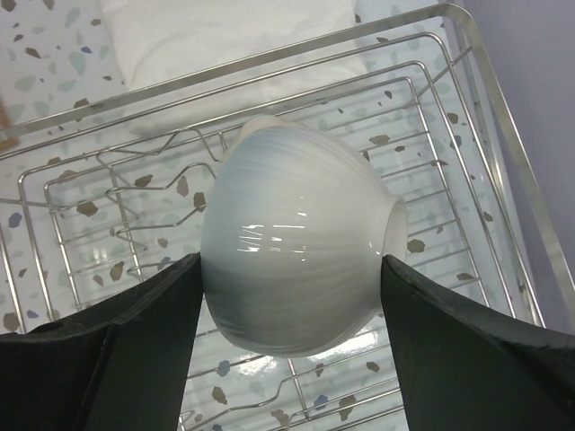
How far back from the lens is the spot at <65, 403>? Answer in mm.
The camera is 63 millimetres from the spot at <65, 403>.
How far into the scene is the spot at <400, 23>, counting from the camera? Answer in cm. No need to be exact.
About 27 centimetres.
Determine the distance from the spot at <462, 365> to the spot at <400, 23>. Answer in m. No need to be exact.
My estimate is 0.27 metres.
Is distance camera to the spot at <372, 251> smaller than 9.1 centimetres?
No
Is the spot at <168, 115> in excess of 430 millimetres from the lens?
No
